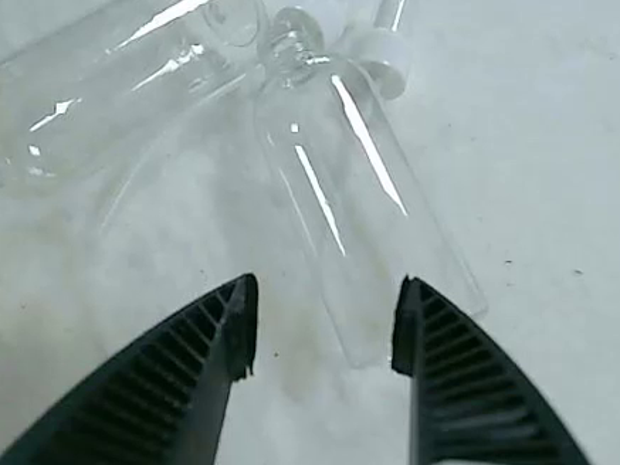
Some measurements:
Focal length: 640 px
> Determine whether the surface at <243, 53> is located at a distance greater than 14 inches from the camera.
no
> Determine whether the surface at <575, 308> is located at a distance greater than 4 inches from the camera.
yes
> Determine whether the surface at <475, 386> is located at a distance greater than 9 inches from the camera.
no
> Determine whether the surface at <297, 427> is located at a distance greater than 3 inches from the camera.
yes
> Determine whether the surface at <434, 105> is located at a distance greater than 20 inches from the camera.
no
